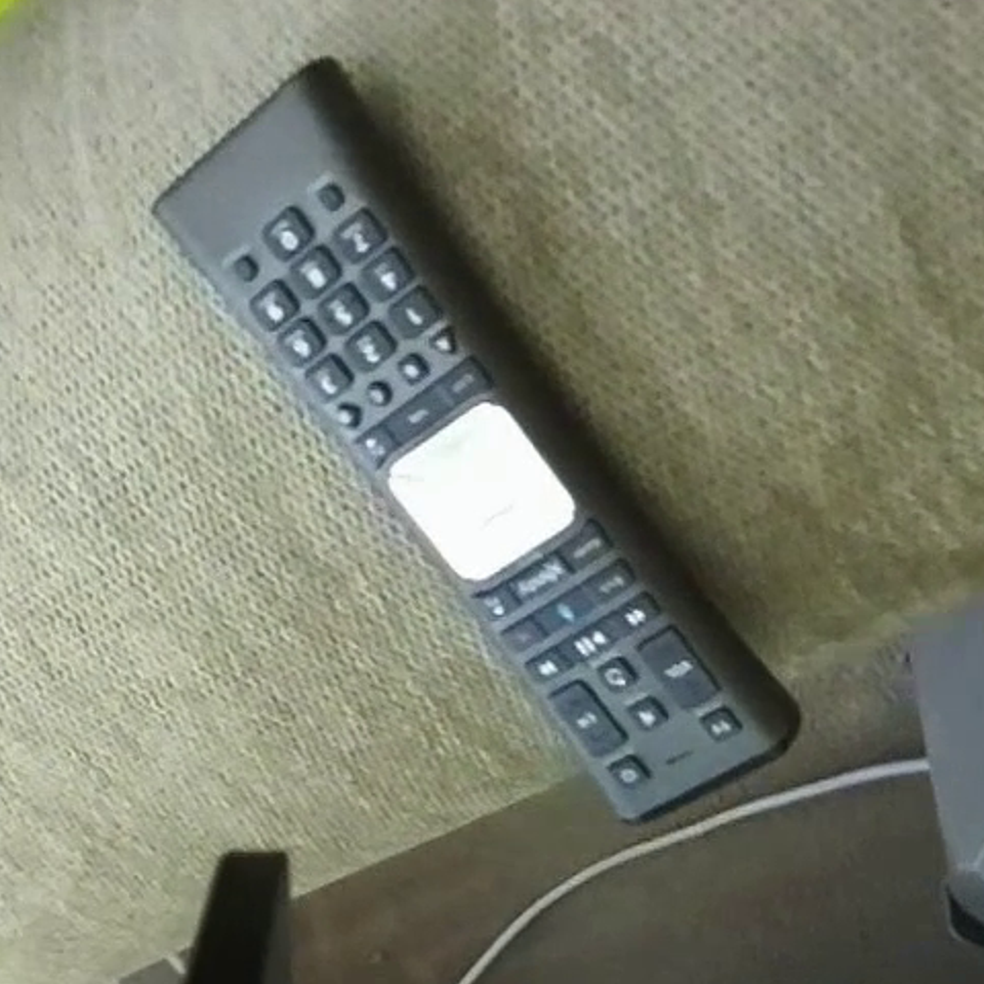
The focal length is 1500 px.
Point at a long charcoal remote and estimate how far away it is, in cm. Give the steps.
Pixel: (478, 488)
Edge pixels: (237, 128), (707, 787)
Apparent size = sqrt((707 - 237)**2 + (787 - 128)**2) = 809 px
True size ~ 18.2 cm
Distance = focal length * true size / apparent size = 1500 * 18.2 / 809 = 33.7 cm
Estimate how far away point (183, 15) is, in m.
0.365
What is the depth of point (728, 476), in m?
0.347
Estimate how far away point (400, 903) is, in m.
1.330
